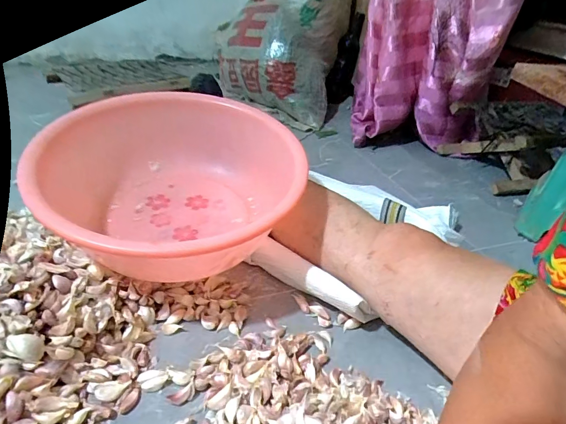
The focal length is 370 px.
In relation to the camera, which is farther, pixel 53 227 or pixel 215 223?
pixel 215 223

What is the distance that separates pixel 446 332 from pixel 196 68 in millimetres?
1332

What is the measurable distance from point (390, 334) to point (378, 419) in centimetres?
13.9

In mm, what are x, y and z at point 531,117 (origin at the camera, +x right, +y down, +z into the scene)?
(559, -214, 840)

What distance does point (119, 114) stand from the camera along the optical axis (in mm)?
591

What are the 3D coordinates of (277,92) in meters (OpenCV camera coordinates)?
(-0.014, -0.319, 0.994)

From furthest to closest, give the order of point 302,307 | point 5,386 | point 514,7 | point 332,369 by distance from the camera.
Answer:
point 514,7
point 302,307
point 332,369
point 5,386

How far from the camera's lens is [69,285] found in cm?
44.3

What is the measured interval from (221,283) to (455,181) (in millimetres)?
610

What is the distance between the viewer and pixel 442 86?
854mm

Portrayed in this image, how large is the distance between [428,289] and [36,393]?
0.425 meters

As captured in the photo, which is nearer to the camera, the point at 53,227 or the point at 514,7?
the point at 53,227

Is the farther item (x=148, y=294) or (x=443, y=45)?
(x=443, y=45)

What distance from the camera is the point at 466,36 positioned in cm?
77.8

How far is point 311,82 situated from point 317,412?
0.831 m

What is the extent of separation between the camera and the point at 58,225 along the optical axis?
1.274ft

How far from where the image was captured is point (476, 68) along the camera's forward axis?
2.720 feet

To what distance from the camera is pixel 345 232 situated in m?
0.527

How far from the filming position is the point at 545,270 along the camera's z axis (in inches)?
10.12

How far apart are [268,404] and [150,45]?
4.558 feet

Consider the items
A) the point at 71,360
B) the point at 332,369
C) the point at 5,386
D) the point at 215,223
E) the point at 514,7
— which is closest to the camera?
the point at 5,386

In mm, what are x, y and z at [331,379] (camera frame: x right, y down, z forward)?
(57, 197, 437)

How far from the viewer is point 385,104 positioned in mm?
888
